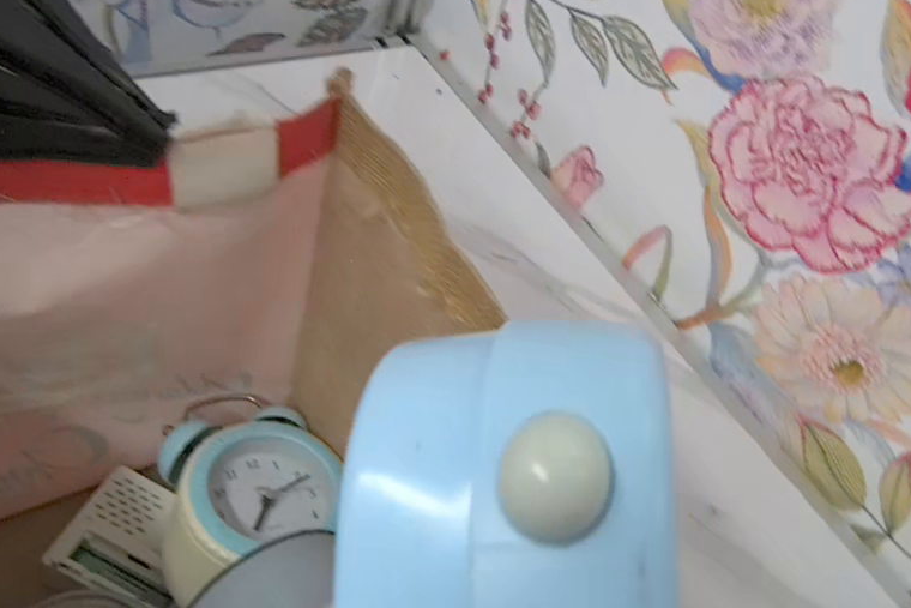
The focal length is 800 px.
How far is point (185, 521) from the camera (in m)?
0.358
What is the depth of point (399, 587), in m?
0.085
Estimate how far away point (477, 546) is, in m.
0.083
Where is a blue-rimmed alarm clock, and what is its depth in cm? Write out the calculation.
Position in the image: (255, 474)
Edges: (169, 522), (320, 442)
Apparent size = sqrt((320 - 169)^2 + (522 - 442)^2) = 171 px
Physical size ≈ 7.7 cm
Depth = focal length * physical size / apparent size = 800 * 7.7 / 171 = 36.0 cm
